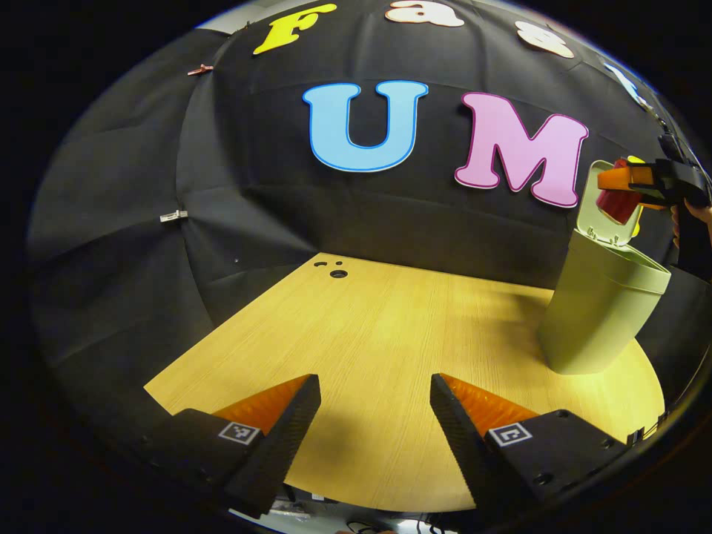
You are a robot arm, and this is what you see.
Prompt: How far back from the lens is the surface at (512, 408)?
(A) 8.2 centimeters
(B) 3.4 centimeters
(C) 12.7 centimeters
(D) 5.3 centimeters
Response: A

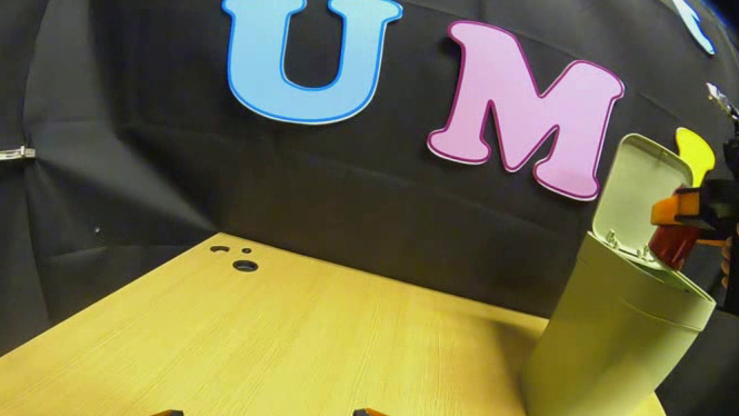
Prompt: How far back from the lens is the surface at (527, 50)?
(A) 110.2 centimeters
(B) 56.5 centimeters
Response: B

